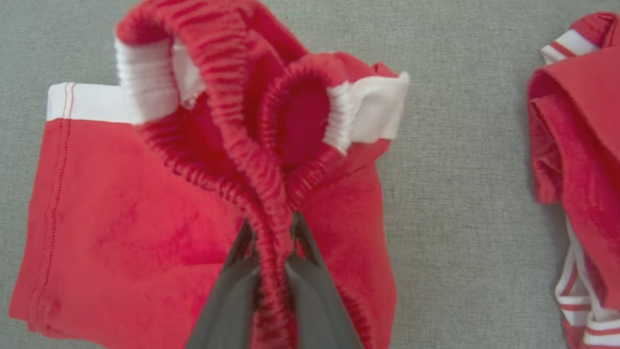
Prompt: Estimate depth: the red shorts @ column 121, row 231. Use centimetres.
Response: 16.8

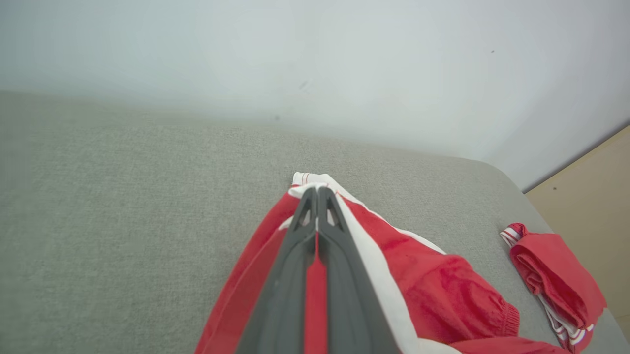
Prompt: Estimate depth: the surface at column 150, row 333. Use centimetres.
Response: 15.2

